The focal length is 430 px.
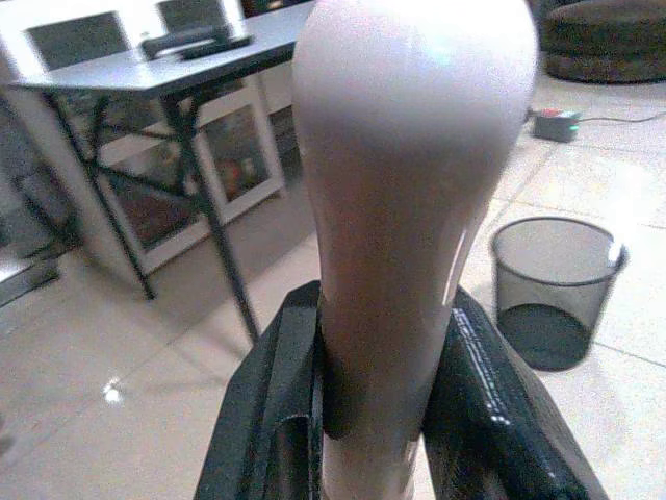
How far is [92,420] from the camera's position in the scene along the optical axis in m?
0.93

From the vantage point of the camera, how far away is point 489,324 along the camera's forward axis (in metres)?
0.07

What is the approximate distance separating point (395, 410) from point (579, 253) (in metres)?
0.95

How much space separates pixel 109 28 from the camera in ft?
3.52

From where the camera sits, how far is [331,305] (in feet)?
0.21

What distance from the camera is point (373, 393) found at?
68mm

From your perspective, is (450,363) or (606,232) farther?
(606,232)

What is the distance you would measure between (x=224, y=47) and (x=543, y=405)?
0.86 metres

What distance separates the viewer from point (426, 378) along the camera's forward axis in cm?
6.8

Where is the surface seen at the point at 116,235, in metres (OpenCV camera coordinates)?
(-0.604, -0.035, 1.146)

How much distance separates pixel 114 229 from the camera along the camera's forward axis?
3.688 ft

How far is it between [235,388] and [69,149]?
119.1 centimetres

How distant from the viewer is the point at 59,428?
92.2cm

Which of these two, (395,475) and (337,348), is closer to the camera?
(337,348)

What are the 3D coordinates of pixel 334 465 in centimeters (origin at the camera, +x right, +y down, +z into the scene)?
(-0.1, 4.4, 8.6)

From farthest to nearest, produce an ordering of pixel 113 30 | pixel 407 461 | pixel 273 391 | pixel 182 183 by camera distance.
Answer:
pixel 113 30, pixel 182 183, pixel 407 461, pixel 273 391

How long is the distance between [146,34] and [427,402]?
135.0 cm
